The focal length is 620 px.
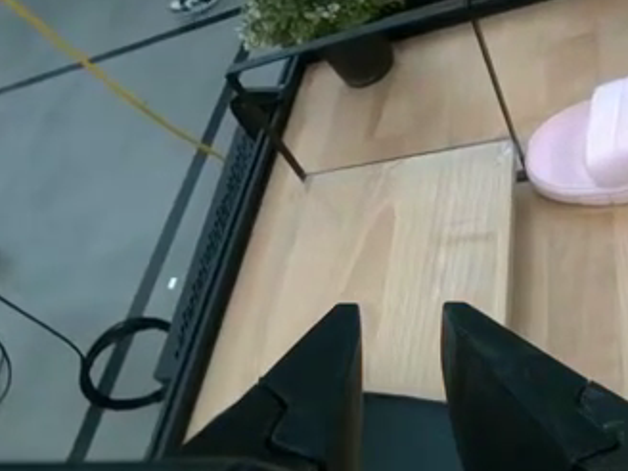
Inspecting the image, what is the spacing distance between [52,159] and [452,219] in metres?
2.774

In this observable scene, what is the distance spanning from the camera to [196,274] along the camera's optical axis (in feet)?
2.135

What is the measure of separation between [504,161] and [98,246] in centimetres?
205.2

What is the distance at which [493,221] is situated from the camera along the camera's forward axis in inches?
18.14

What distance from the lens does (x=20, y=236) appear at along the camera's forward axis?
262.3 centimetres

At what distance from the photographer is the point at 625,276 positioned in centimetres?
43.3

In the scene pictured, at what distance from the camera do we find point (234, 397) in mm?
534

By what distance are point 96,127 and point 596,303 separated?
278.2 centimetres

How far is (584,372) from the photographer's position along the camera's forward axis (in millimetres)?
409

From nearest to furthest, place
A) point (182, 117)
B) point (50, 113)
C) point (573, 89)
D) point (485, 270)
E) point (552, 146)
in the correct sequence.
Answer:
point (485, 270) → point (552, 146) → point (573, 89) → point (182, 117) → point (50, 113)

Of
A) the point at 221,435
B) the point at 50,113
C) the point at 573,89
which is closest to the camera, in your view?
the point at 221,435

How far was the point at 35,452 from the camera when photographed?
1840mm

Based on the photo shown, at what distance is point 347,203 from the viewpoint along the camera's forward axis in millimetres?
551

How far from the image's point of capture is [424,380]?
0.416 metres

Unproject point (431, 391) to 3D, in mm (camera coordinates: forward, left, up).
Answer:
(409, -78, -103)

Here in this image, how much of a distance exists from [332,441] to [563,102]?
556mm

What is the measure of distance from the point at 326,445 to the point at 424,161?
1.578 ft

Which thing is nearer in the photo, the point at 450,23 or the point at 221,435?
the point at 221,435

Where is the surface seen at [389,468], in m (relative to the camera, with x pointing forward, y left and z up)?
(0.361, -0.044, -0.134)

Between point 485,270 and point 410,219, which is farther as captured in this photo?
point 410,219

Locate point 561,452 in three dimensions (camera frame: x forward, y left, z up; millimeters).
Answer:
(60, -24, -21)

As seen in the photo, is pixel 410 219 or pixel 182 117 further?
pixel 182 117

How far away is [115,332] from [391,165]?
125.5 cm
